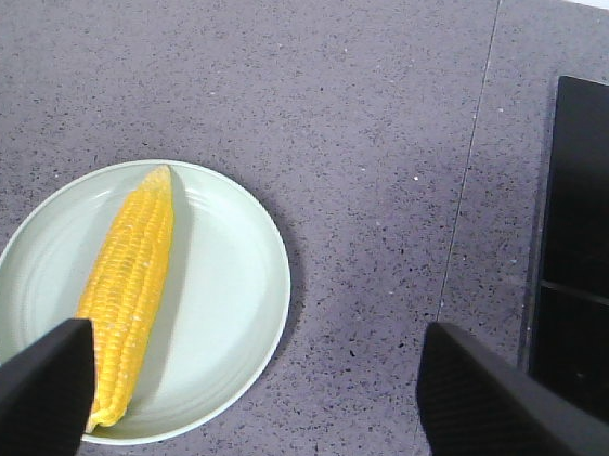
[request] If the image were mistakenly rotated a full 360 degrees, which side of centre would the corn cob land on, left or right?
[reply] Left.
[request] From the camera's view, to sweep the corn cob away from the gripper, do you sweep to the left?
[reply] Yes.
